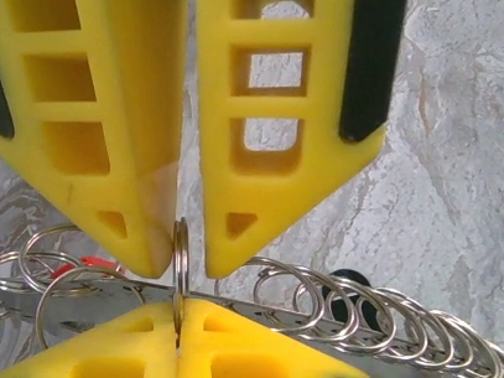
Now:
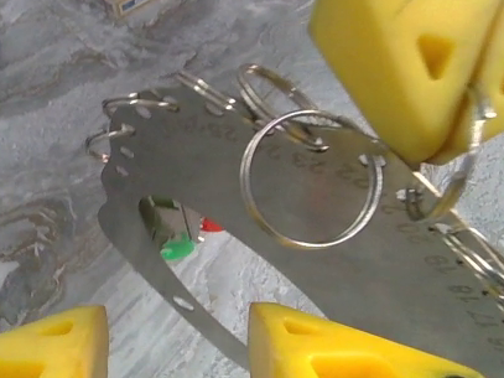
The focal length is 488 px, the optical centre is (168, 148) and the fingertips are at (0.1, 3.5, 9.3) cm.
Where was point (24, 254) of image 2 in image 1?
[20, 240]
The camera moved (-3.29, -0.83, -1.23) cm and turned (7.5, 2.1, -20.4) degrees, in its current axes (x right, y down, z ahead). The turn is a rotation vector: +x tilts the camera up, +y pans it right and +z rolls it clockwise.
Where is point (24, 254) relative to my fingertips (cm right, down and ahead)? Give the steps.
In image 1: (20, 240)
Lens distortion: small
Without the rotation = (20, 240) rotated by (-7.5, -2.1, 20.4) degrees = (-39, 245)
Parallax in x = -39 − 24 = -63 px
Pixels from centre = -39 − 168 = -207 px
Depth = (focal length × move right − pixels from centre × move ahead) / parallax = (488 × (-3.29) − (-207) × (-1.23)) / (-63) = (-1605.52 − 254.61) / (-63) = -1860.13 / (-63) = 29.5 cm
Right of the camera = (x − centre x) × depth / focal length = (24 − 168) × 29.5 / 488 = -8.7 cm
Down from the camera = (y − centre y) × depth / focal length = (254 − 148) × 29.5 / 488 = 6.4 cm
From the fingertips = (right, down, depth) − fingertips = (-8.7, 6.4, 29.5) − (0.1, 3.5, 9.3) = (-8.8, 2.9, 20.2) cm
Would the fingertips close on that exact spot? no
